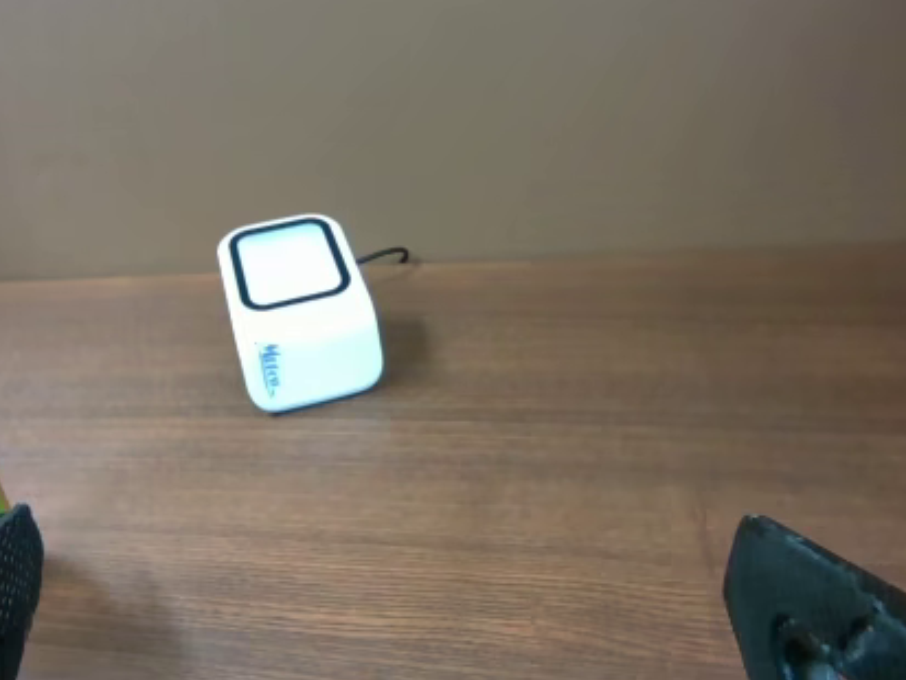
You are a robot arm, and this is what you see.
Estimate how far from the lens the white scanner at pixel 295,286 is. I'd say 46.2 centimeters.
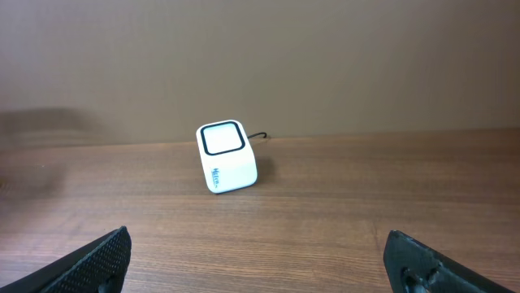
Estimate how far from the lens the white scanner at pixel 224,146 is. I'd say 46.2 centimeters.
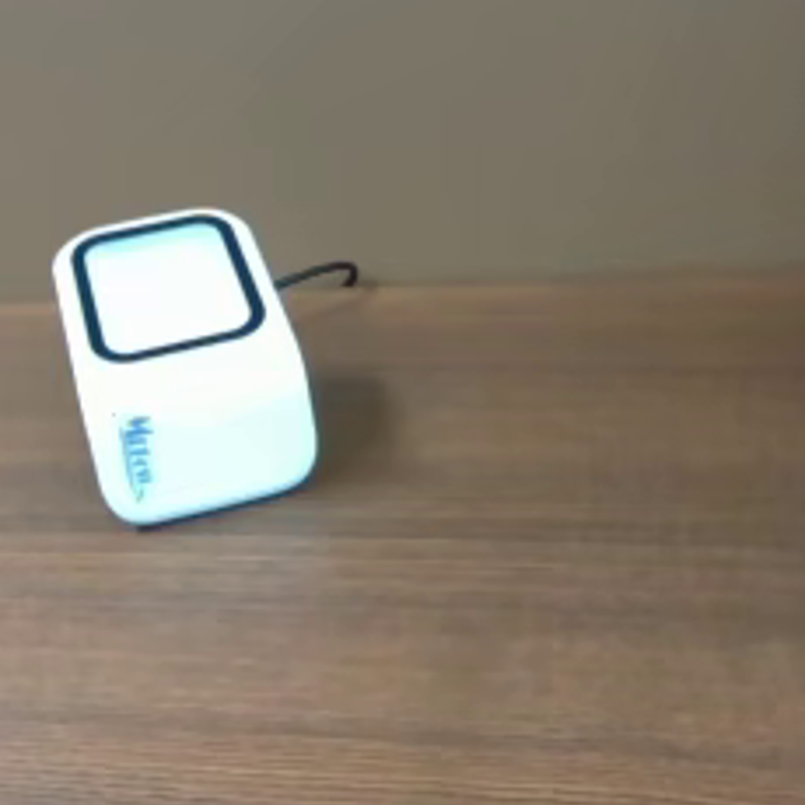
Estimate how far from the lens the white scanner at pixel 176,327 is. I'd say 46.1 centimeters.
